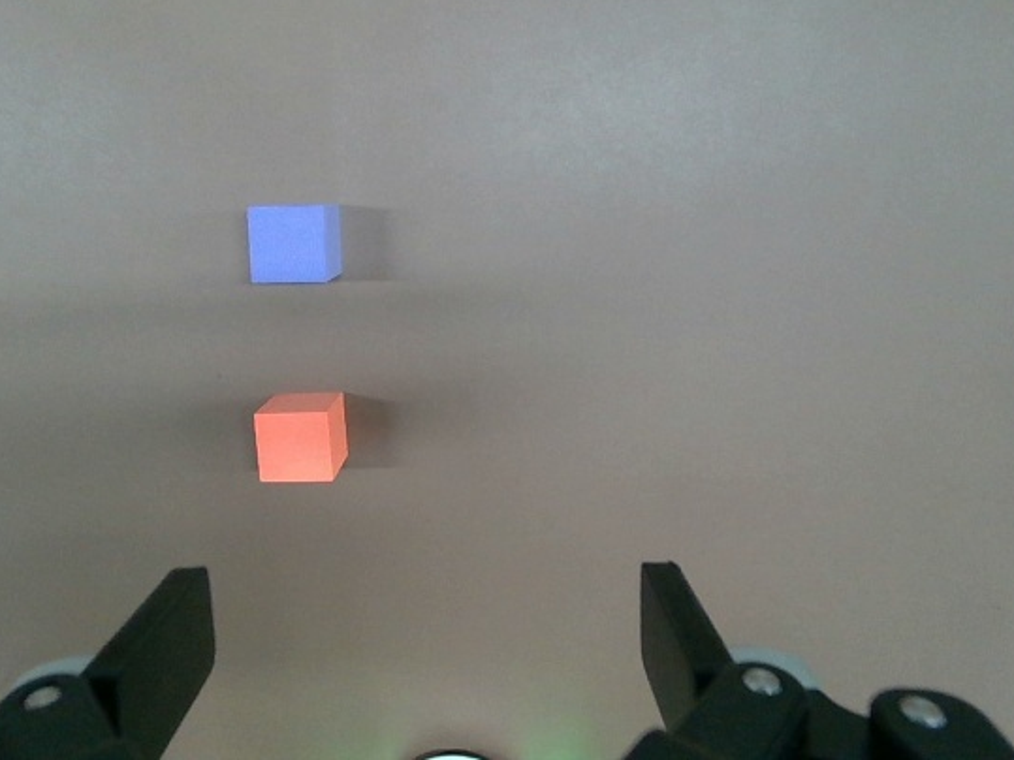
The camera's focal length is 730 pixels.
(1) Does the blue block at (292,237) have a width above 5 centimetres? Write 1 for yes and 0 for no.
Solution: 1
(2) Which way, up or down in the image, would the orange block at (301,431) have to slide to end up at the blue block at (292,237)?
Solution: up
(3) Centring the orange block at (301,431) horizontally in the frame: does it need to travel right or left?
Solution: right
